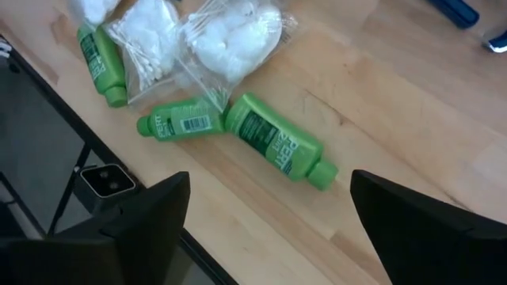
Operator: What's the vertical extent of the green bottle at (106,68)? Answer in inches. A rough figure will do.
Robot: Roughly 1 in
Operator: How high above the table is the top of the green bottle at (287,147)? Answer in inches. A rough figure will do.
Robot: Roughly 1 in
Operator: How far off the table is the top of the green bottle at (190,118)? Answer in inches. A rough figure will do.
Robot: Roughly 1 in
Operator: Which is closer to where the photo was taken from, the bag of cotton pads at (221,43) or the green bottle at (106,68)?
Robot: The bag of cotton pads
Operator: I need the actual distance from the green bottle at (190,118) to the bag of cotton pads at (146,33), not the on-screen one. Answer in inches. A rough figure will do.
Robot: Roughly 4 in
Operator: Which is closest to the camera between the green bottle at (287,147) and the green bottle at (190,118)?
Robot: The green bottle at (287,147)
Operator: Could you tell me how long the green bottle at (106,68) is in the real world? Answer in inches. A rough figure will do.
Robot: Roughly 3 in
